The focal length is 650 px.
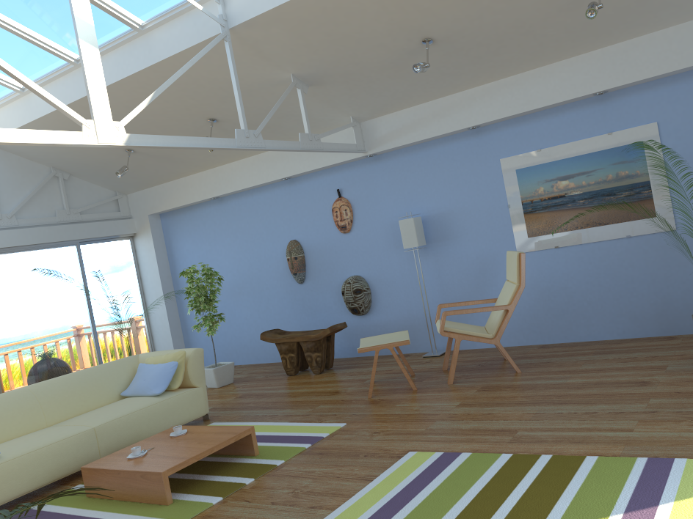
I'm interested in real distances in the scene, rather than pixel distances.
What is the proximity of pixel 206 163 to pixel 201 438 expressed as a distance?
14.5ft

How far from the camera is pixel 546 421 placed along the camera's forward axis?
4.03 m

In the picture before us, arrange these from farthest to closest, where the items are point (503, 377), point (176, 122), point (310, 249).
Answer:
point (310, 249)
point (176, 122)
point (503, 377)

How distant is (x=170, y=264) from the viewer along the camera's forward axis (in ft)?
29.9

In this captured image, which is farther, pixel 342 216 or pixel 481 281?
pixel 342 216

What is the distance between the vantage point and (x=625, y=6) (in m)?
4.96

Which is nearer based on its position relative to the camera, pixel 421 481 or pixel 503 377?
pixel 421 481

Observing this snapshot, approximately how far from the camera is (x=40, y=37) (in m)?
6.13

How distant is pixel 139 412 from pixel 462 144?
3.89 metres

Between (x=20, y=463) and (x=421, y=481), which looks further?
(x=20, y=463)

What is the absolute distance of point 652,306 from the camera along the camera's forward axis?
5.71 metres

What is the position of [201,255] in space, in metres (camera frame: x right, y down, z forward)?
(-1.94, -0.05, 8.75)

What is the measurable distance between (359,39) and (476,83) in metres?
1.28

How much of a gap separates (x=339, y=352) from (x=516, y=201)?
278 centimetres

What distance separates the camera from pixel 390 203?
7.05 metres

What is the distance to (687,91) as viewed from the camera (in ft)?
17.6

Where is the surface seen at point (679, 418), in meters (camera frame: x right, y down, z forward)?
(1.88, 0.90, 3.66)

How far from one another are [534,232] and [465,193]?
799 millimetres

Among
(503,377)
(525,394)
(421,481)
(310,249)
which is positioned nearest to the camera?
(421,481)

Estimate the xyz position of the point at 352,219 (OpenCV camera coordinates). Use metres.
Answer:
(0.06, -0.45, 7.33)

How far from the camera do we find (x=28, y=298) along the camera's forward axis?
7.80 m

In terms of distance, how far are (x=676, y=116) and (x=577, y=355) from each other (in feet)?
7.15

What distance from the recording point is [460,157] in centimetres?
653
